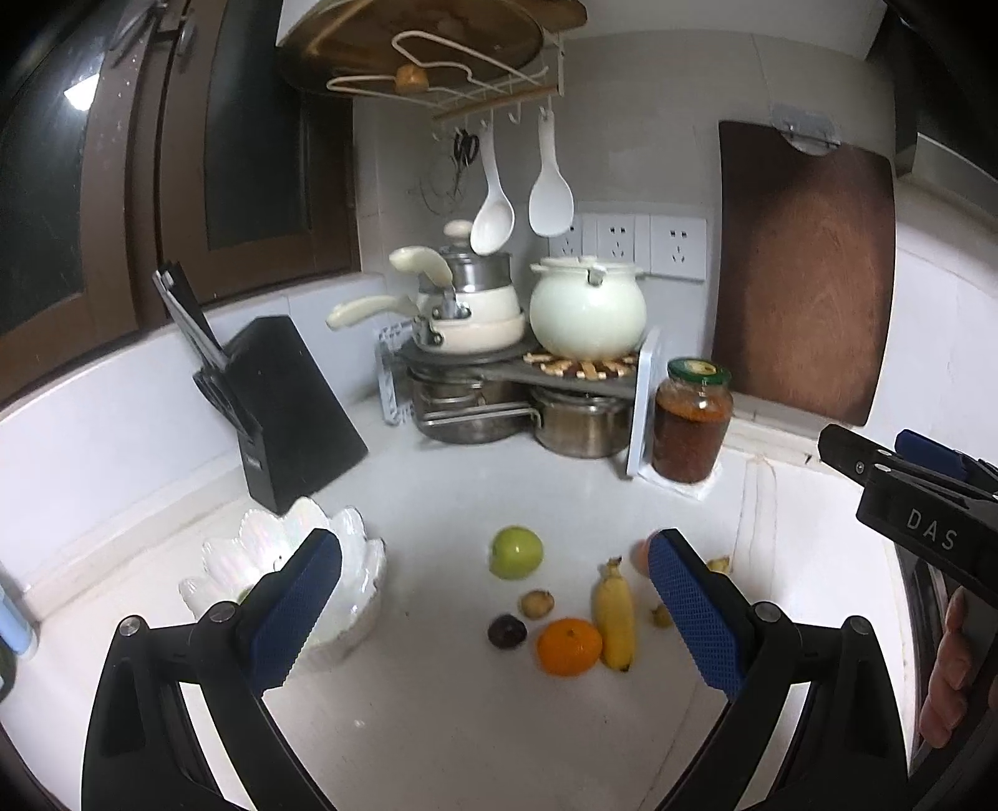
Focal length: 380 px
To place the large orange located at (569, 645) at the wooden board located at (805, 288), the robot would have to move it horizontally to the right in the image.
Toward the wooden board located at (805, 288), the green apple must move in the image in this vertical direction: up.
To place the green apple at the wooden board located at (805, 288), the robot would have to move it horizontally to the right in the image.
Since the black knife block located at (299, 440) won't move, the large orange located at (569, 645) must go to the left in the image to meet it.
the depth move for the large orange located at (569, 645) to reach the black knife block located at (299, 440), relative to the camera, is farther
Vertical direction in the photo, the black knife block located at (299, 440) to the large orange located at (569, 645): down.
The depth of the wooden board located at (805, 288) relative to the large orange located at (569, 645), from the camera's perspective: farther.
